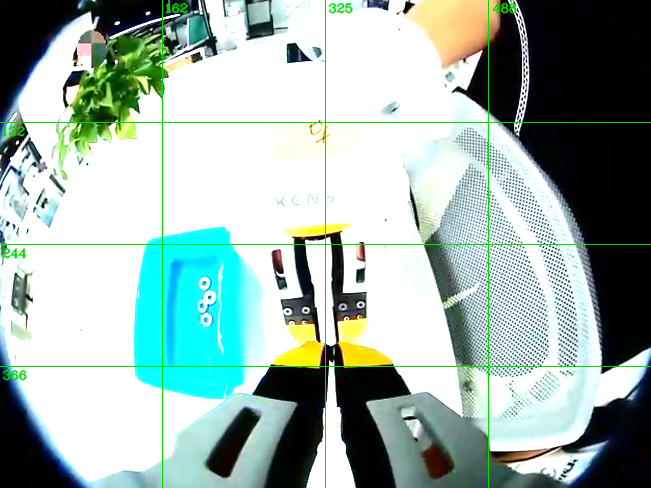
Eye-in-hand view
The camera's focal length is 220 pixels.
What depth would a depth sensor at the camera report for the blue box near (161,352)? approx. 180 mm
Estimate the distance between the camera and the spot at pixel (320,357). approx. 92 mm
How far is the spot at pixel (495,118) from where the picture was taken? approx. 169 mm
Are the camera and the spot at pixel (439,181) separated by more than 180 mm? yep
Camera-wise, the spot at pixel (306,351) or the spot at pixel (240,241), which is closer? the spot at pixel (306,351)
